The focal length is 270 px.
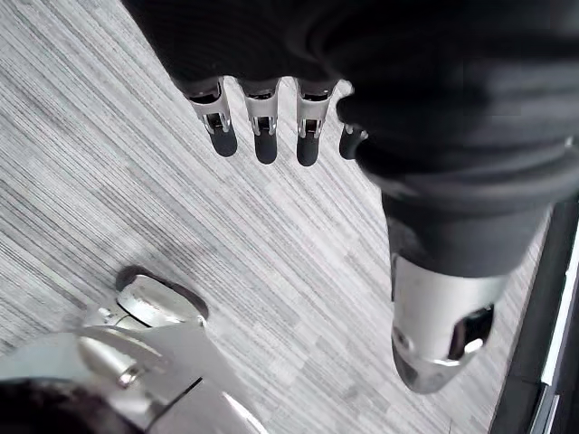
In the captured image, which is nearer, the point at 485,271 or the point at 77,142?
the point at 485,271

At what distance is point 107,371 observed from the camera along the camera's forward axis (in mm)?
192

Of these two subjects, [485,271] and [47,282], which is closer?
[485,271]

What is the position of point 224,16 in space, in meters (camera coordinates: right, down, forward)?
(-0.018, -0.053, 0.070)

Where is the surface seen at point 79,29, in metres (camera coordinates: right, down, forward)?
(-0.397, -0.358, 0.497)

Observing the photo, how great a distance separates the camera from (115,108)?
1.701ft

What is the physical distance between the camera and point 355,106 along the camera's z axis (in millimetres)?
67

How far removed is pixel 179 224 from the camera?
22.20 inches

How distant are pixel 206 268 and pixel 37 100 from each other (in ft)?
1.353

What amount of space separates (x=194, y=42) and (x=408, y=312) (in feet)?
0.354

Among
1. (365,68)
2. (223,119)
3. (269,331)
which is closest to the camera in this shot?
(365,68)

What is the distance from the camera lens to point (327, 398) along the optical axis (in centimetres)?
71.7

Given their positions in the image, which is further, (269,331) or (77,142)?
(269,331)

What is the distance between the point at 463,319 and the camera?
87 millimetres

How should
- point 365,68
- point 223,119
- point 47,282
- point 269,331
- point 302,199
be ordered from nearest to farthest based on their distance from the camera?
point 365,68 < point 223,119 < point 47,282 < point 269,331 < point 302,199

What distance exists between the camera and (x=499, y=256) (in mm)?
73

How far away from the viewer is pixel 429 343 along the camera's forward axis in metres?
0.097

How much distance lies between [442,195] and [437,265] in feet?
0.081

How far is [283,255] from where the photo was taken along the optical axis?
2.214 ft

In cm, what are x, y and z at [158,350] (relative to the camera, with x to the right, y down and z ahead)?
(-11.8, 10.6, 23.6)

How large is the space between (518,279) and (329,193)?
107.9 centimetres

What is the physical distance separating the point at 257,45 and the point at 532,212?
0.082 metres

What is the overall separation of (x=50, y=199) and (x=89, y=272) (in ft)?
0.460
